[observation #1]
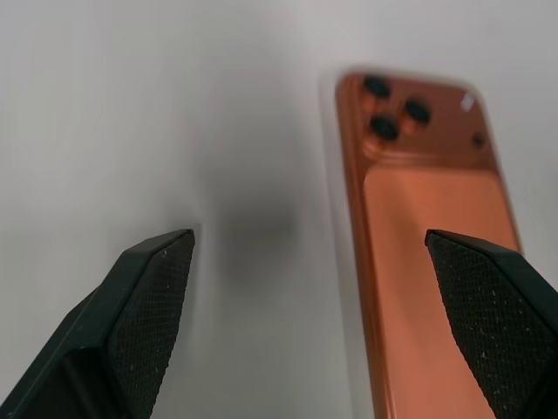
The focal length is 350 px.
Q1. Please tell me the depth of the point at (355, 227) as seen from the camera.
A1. about 12.6 centimetres

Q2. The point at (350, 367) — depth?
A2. about 11.6 centimetres

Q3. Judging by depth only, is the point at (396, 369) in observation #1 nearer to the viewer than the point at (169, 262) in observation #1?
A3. no

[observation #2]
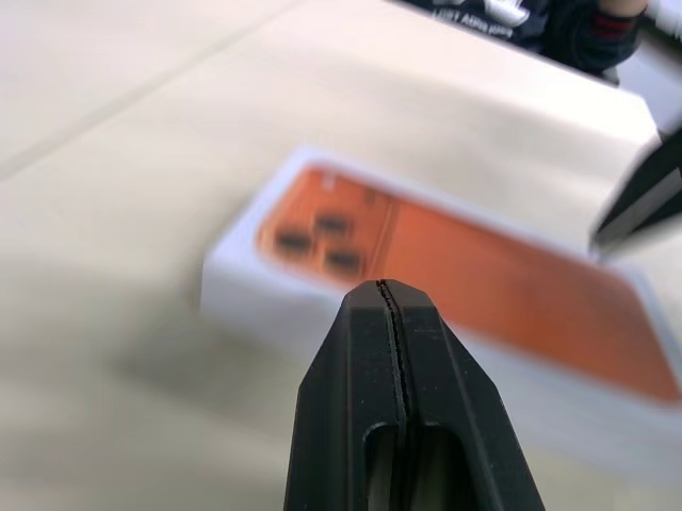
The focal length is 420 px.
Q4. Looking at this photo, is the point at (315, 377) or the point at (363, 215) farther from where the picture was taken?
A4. the point at (363, 215)

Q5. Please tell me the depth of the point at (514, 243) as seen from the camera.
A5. about 17.6 centimetres

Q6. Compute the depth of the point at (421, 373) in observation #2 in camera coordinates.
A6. about 6.2 centimetres

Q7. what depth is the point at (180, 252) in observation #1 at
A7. about 9.2 centimetres

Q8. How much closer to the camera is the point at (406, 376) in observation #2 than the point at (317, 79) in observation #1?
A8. 8.9 centimetres

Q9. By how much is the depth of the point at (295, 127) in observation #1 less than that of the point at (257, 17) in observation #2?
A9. 26.0 centimetres

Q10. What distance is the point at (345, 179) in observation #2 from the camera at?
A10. about 18.0 centimetres

